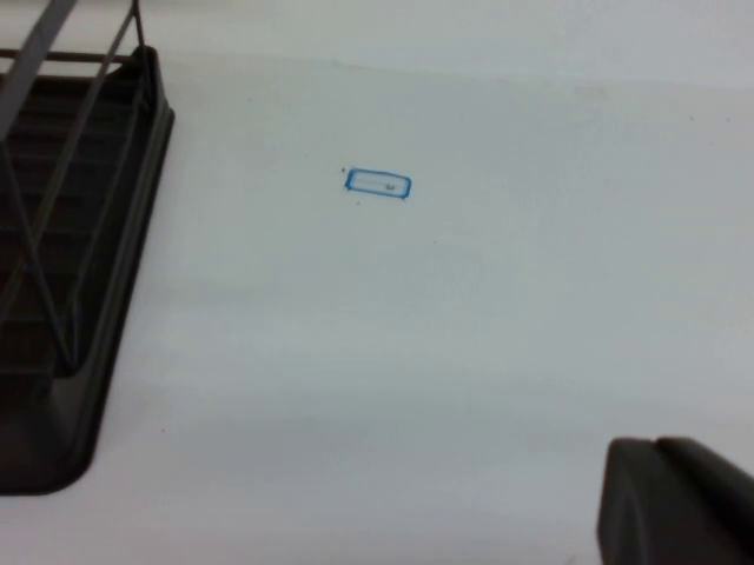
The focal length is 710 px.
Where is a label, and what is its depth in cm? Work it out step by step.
Position in the image: (377, 184)
Opposite edges: (347, 177), (410, 188)
Size in pixels = sqrt((410 - 347)**2 + (188 - 177)**2) = 64 px
True size ~ 3.7 cm
Depth = focal length * true size / size in pixels = 710 * 3.7 / 64 = 41.0 cm
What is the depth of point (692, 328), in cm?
34.5
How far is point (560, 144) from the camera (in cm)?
46.2
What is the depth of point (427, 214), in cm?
39.4
